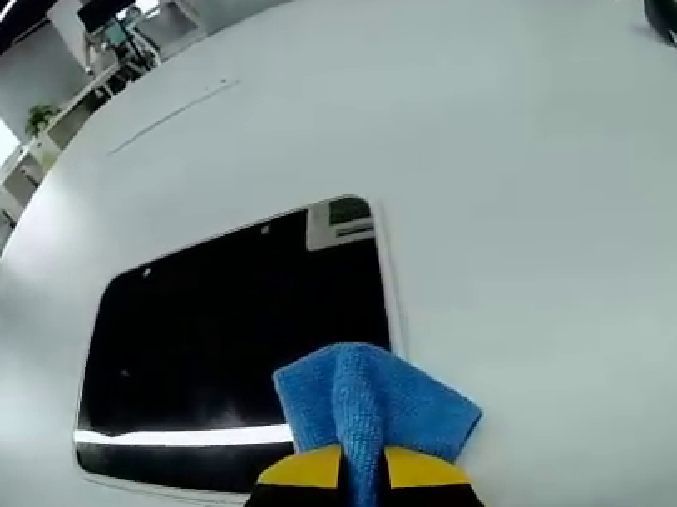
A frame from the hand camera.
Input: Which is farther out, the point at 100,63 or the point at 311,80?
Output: the point at 100,63
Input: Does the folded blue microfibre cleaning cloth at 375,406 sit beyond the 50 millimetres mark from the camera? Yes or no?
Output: yes
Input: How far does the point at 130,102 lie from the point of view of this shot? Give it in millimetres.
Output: approximately 635 millimetres
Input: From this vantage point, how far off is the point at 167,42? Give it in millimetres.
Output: approximately 1795 millimetres
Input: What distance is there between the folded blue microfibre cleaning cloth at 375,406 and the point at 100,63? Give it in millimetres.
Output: approximately 5375 millimetres
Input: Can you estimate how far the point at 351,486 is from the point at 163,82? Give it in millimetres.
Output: approximately 769 millimetres
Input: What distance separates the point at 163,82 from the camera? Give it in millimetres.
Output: approximately 605 millimetres
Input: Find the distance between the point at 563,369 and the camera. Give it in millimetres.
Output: approximately 122 millimetres
